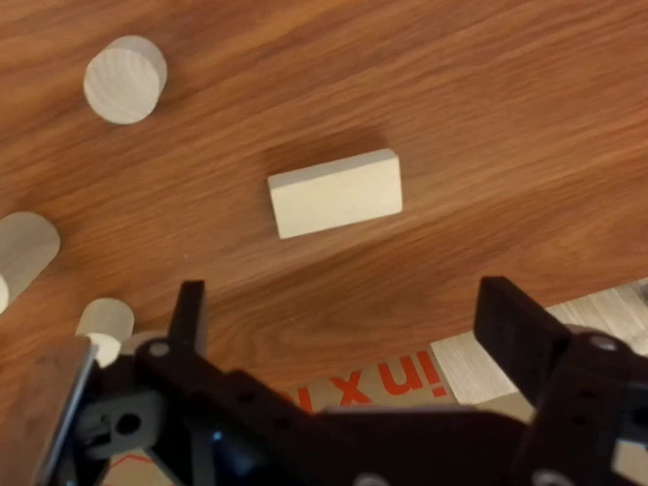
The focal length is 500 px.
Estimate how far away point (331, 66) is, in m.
0.22
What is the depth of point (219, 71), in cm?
22.1
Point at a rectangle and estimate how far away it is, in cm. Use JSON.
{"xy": [336, 193], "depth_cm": 23.7}
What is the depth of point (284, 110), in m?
0.23
